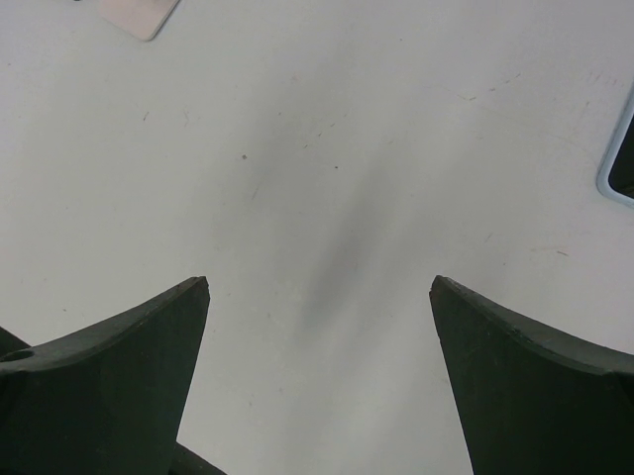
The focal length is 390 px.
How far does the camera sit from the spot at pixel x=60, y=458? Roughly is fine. 7cm.
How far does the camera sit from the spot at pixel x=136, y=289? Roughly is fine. 35cm.
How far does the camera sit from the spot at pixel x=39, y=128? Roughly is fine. 37cm.
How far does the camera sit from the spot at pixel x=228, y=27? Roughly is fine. 37cm.
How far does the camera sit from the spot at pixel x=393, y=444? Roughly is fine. 32cm.
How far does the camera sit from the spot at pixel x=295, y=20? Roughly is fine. 36cm.
